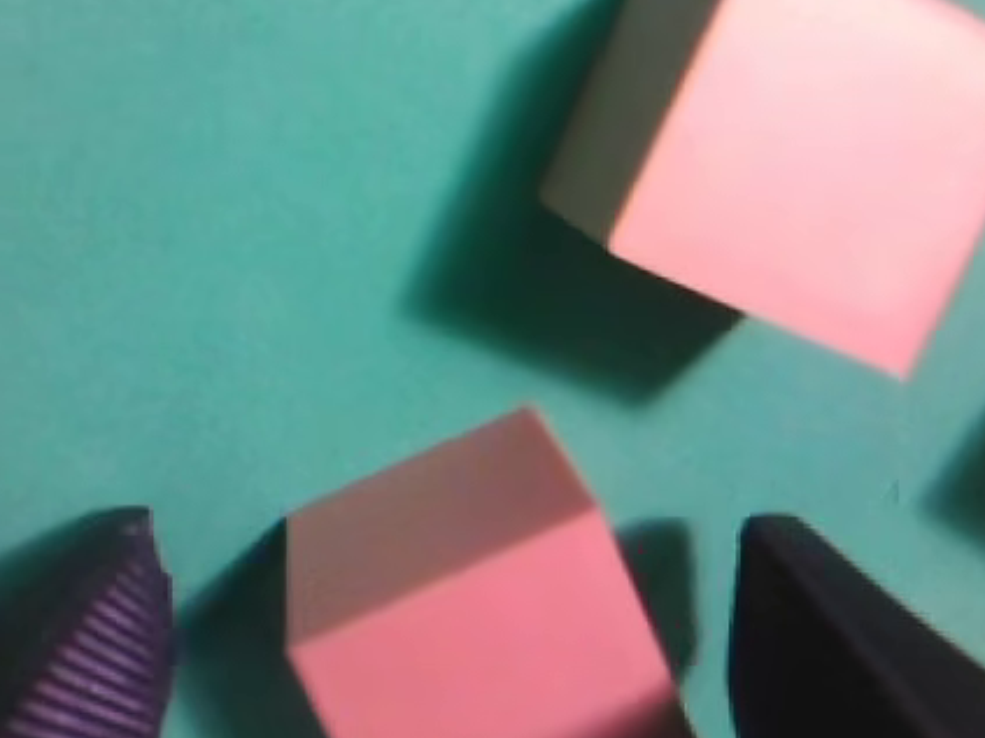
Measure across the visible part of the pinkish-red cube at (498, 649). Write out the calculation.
Actual size ≈ 3.0 cm
Edge pixels: (322, 729), (634, 589)
Size in pixels = sqrt((634 - 322)^2 + (729 - 589)^2) = 342 px
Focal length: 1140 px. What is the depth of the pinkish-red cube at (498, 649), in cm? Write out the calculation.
Depth = focal length * actual size / size in pixels = 1140 * 3.0 / 342 = 10.0 cm
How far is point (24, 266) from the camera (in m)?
0.119
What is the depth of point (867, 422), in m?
0.136
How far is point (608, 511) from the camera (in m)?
0.133
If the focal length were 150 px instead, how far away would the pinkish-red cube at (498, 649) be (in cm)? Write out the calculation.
Depth = focal length * actual size / size in pixels = 150 * 3.0 / 342 = 1.3 cm
